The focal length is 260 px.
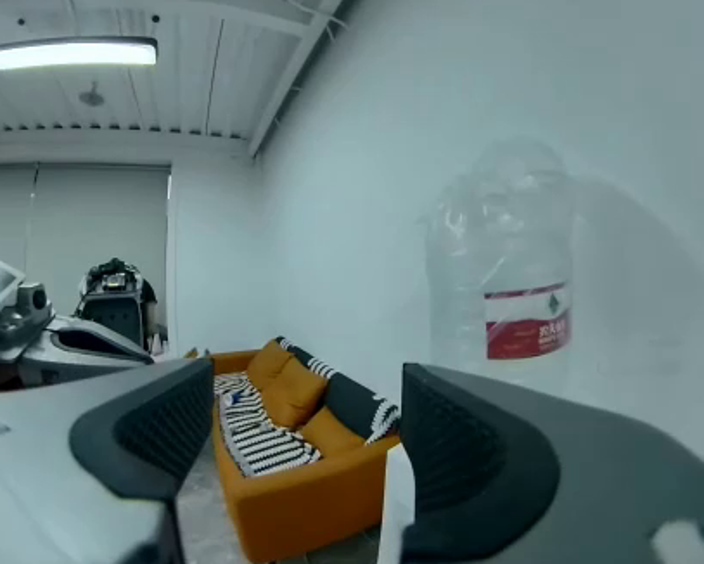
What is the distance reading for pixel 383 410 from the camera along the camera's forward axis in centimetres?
110.0

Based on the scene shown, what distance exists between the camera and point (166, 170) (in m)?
2.410

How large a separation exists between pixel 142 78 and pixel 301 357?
2605 mm

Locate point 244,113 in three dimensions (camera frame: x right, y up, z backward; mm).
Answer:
(-1064, 1713, -2164)

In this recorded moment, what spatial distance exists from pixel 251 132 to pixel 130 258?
2.026 m

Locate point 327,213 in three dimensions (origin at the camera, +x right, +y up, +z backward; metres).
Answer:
(-0.139, 0.406, -1.517)

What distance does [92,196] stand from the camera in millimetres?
1960

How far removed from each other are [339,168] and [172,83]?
1787 millimetres

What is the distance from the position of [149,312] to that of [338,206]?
147.5 cm

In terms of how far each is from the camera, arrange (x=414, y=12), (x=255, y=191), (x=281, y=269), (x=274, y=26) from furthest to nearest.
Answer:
(x=255, y=191), (x=281, y=269), (x=274, y=26), (x=414, y=12)

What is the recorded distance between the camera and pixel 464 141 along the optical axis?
29.23 inches

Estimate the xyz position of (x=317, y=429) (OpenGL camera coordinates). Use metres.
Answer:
(-0.148, -0.723, -1.218)

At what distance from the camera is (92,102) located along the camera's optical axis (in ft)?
3.412

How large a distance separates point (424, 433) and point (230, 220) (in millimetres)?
2986

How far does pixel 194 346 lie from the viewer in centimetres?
242.9

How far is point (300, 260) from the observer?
1.884 metres

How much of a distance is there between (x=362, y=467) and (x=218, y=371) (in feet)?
5.258

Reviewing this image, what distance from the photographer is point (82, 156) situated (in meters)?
1.730

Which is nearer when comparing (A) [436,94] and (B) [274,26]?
(A) [436,94]

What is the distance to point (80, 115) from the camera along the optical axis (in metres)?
1.418

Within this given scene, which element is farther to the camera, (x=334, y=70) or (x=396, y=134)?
(x=334, y=70)

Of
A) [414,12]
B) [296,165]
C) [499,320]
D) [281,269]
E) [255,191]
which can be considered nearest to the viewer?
[499,320]

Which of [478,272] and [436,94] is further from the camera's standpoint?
[436,94]
